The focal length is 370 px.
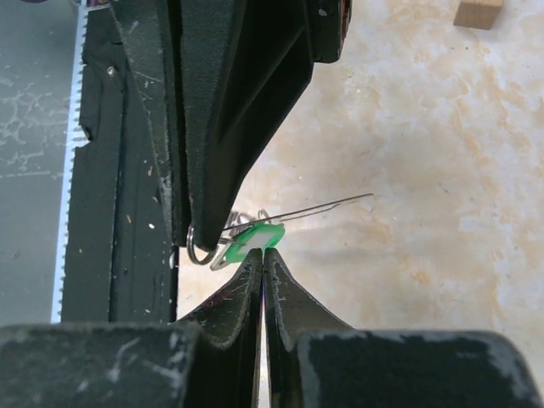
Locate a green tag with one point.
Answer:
[253,239]

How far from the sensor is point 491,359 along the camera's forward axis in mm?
32

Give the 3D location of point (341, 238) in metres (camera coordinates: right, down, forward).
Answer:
(0.058, 0.029, 0.305)

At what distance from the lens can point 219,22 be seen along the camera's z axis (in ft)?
0.276

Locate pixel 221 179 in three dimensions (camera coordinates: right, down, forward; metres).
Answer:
(-0.016, -0.008, 0.115)

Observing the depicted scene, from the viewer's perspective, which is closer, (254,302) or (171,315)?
(254,302)

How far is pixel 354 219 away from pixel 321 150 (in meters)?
0.066

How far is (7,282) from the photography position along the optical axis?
1.232 feet

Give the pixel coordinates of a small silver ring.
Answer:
(201, 248)

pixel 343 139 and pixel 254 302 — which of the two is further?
pixel 343 139

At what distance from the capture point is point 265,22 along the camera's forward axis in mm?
113

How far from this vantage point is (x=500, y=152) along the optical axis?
285mm

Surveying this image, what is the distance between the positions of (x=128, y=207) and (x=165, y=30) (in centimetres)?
29.3

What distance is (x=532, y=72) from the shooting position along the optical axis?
28.8cm

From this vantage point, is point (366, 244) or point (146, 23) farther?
point (366, 244)

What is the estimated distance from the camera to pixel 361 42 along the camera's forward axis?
1.073 feet

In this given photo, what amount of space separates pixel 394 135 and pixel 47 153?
34.9 cm

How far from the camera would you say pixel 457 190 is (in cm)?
28.9

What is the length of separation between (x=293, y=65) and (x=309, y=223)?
19.3 centimetres
